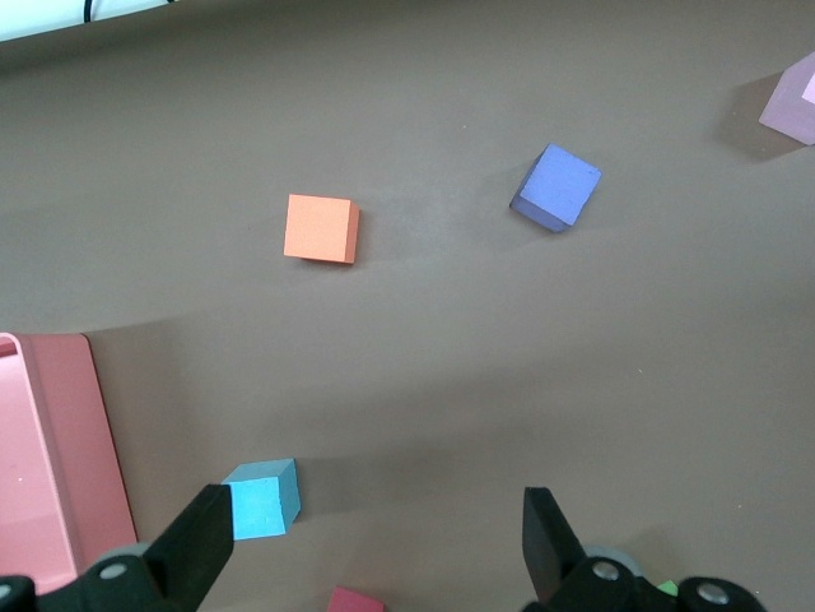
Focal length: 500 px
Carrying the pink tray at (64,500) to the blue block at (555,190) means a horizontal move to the right in the frame.
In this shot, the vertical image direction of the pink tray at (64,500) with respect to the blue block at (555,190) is down.
